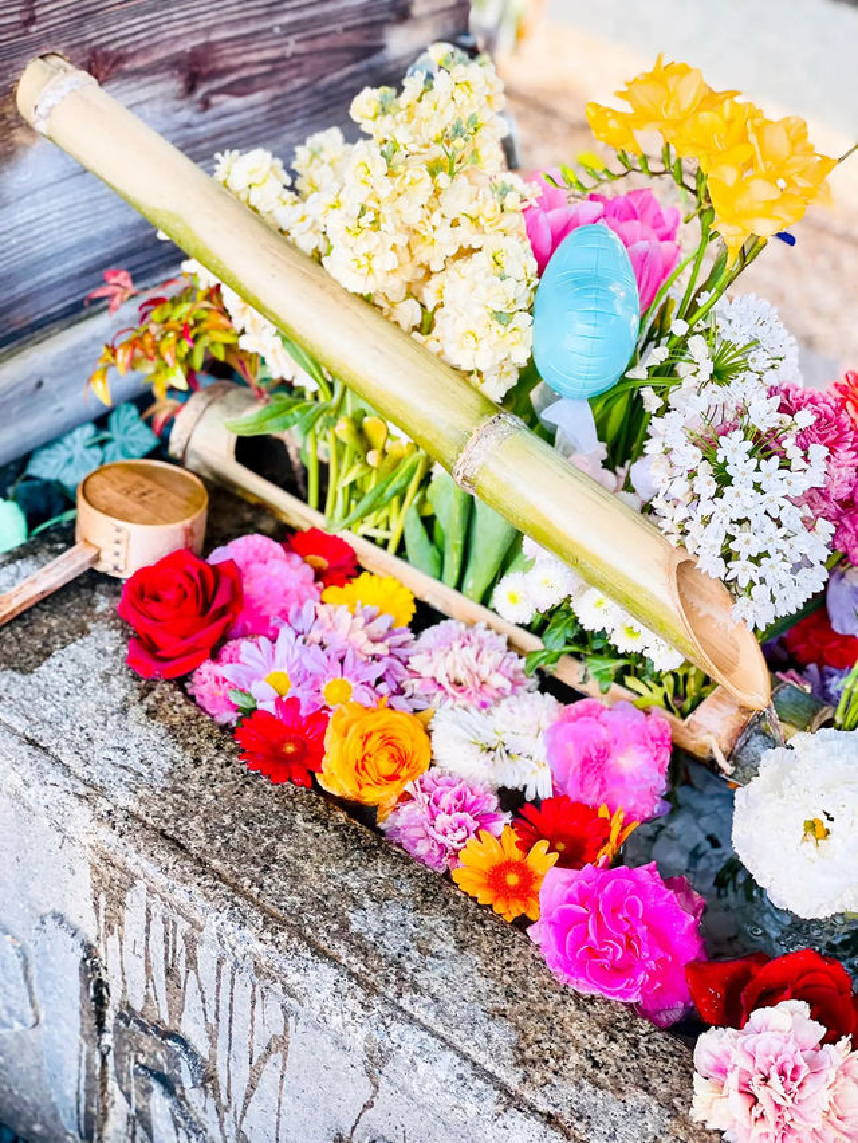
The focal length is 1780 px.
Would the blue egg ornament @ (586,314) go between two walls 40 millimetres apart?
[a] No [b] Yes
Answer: [a]
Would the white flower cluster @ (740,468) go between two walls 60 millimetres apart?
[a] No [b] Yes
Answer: [a]
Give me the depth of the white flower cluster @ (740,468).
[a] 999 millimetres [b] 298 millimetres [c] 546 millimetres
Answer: [a]
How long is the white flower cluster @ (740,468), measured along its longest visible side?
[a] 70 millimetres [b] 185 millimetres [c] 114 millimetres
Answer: [b]
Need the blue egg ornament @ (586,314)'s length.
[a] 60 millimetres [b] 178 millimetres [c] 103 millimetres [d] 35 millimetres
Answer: [c]
